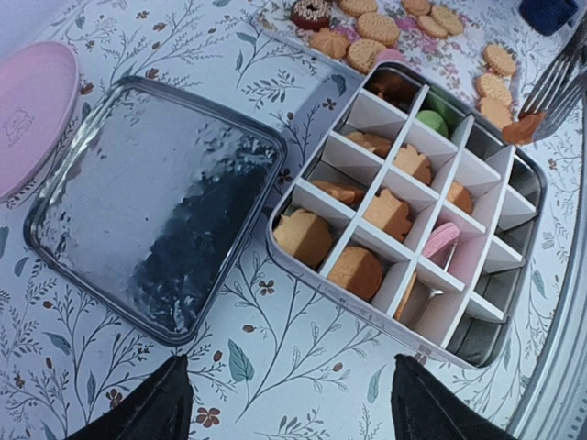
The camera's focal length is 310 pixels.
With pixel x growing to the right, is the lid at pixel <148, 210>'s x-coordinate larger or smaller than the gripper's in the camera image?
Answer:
smaller
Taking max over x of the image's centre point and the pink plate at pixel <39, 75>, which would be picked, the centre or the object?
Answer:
the centre
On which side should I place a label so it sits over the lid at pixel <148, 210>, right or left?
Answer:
left
